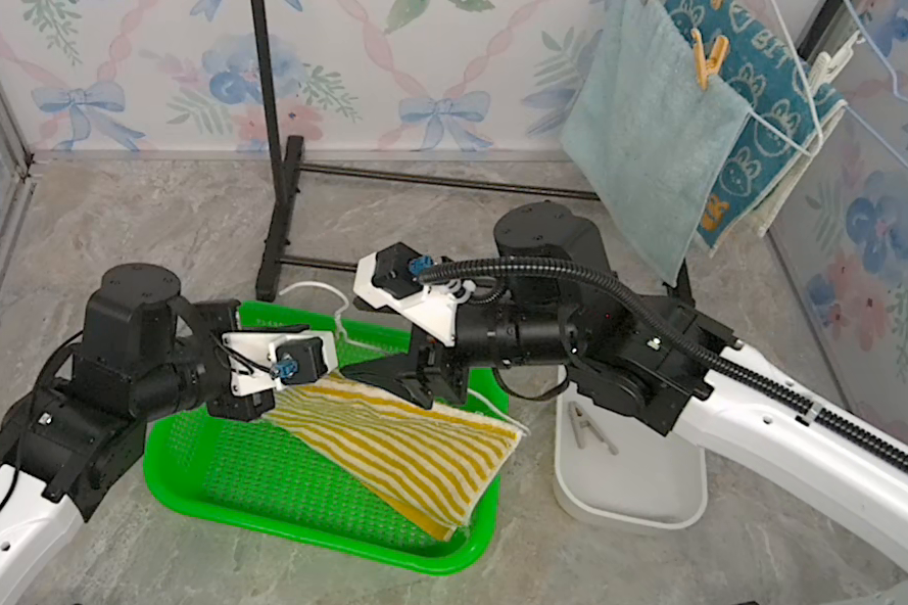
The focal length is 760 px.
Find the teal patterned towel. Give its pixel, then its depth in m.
(729, 30), 0.853 m
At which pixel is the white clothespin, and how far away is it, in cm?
(826, 64), 74.9 cm
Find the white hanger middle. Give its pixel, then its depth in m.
(787, 28), 0.702 m
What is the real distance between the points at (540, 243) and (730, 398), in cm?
15.1
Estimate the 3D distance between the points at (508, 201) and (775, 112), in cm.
42.5
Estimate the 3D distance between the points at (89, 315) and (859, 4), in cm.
105.0
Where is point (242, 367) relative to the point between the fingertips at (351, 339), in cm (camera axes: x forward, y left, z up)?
-4.0, 9.1, -1.7
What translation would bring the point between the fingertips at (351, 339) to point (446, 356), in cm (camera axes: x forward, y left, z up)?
-7.7, -7.2, -0.2
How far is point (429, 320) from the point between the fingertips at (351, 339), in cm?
11.2
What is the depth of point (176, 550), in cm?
85.3
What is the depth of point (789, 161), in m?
0.828
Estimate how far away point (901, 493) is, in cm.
43.5
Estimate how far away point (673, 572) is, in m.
0.842
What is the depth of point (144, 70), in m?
1.144
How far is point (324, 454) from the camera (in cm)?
89.4
